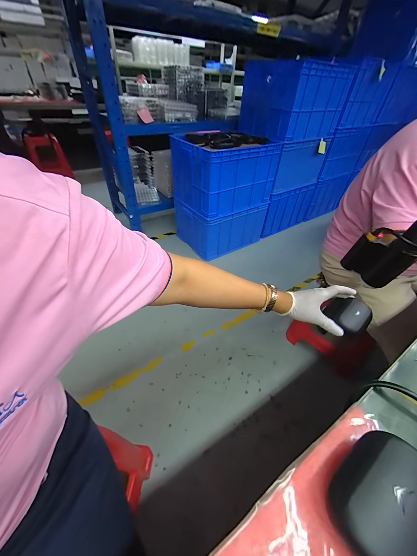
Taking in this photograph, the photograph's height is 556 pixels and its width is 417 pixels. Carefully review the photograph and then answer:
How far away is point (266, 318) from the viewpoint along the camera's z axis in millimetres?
1164

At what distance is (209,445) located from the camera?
2.574ft

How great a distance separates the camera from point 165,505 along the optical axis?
0.64m

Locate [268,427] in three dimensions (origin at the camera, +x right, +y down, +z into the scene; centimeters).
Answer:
(22.1, 55.6, 81.0)

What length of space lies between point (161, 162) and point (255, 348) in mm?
1435

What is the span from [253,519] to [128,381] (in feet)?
2.90

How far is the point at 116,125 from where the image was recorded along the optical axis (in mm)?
1258

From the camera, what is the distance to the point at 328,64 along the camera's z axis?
107.4 cm

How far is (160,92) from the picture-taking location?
1498 mm

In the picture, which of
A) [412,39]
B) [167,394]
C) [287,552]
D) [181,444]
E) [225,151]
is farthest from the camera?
[412,39]

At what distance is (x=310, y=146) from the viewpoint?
1.43 meters

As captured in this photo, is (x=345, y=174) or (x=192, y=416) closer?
(x=192, y=416)

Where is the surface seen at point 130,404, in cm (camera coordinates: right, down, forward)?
(-31.1, 50.0, 86.6)

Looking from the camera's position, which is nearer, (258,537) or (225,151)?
(258,537)

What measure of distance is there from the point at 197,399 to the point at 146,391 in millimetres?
213

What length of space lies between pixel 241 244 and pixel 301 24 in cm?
136.0

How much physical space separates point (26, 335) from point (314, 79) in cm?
157.7

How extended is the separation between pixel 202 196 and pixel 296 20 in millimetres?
1263

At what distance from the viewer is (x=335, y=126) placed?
143.6 centimetres

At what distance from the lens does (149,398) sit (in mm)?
886

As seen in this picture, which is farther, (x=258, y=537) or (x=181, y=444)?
(x=181, y=444)

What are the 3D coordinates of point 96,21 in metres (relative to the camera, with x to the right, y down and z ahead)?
(-0.498, -1.145, 0.975)

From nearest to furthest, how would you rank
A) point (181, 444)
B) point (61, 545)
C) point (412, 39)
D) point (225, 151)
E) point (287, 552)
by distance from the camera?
1. point (287, 552)
2. point (61, 545)
3. point (181, 444)
4. point (225, 151)
5. point (412, 39)
